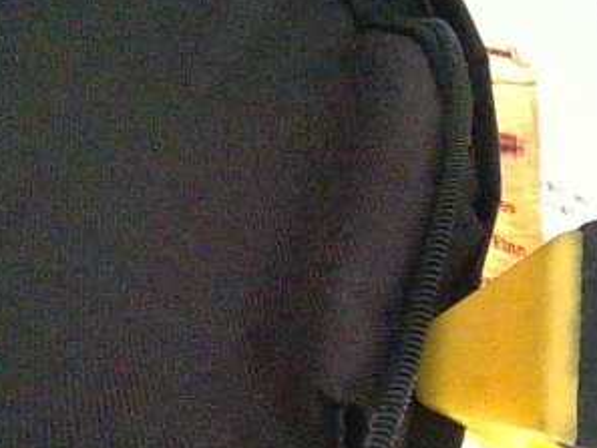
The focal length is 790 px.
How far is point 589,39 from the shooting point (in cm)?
60.5

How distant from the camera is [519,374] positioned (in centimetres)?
12.3

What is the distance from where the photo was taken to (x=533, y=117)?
447mm

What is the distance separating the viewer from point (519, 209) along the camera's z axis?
16.37 inches

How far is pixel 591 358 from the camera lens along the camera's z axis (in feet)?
0.379

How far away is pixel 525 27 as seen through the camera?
0.554 m
